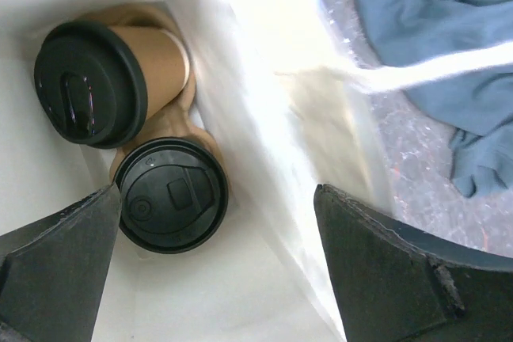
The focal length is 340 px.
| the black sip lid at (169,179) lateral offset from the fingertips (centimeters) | 4 left |
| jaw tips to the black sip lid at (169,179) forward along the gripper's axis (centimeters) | 6 |
